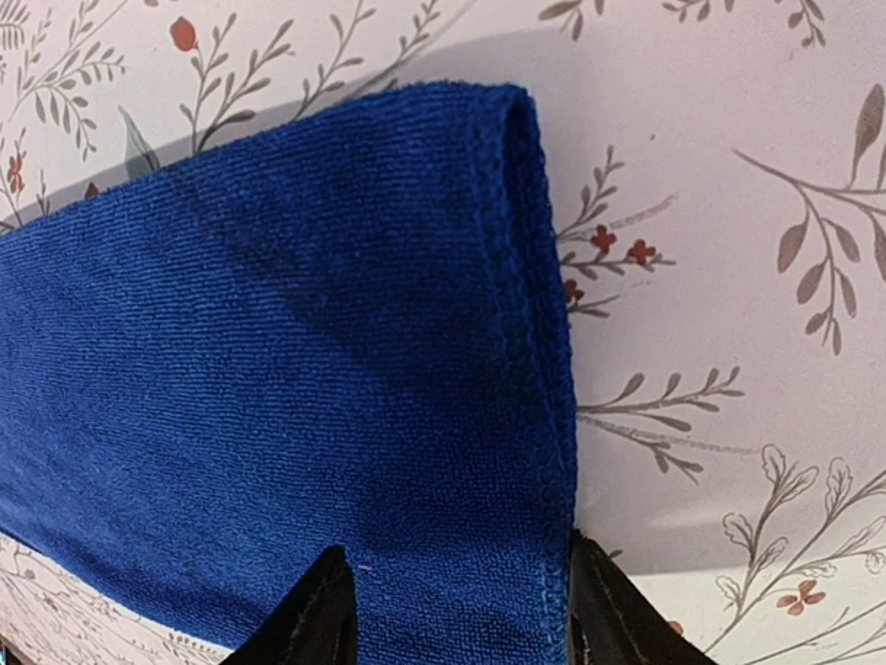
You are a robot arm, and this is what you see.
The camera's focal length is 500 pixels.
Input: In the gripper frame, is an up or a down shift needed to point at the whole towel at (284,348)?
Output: up
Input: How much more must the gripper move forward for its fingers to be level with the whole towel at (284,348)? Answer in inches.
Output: 0.7 inches
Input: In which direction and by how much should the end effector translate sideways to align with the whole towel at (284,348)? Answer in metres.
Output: 0.033 metres left
